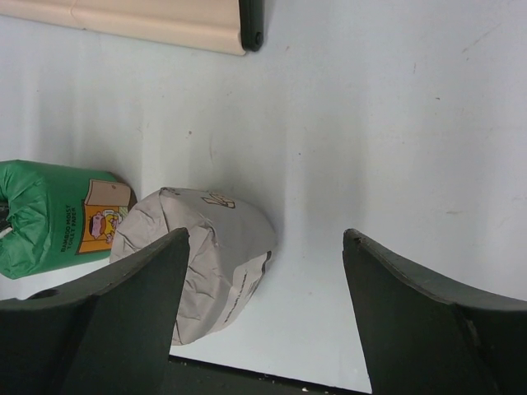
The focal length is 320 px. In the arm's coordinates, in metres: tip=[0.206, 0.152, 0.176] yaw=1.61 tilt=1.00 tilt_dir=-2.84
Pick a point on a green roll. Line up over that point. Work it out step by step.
Green roll: at (67, 210)
Going straight down, the gripper lands at: (329, 227)
Offset right in the picture ≈ -0.213 m
Offset up in the picture ≈ 0.016 m
Picture right, in the arm's axes = (cos(yaw), sin(yaw)) = (cos(1.61), sin(1.61)) = (-0.039, 0.999)
Picture up, in the arm's axes = (-sin(yaw), cos(yaw)) = (-0.999, -0.039)
Move = offset right × picture right + offset up × picture up = -0.213 × (-0.039, 0.999) + 0.016 × (-0.999, -0.039) = (-0.008, -0.213) m
Goal = tip + move = (0.206, 0.152) + (-0.008, -0.213) = (0.198, -0.061) m
Length of the move = √((-0.008)² + (-0.213)²) = 0.213 m
Already lined up (within 0.02 m)? 0.213 ≥ 0.02, so no
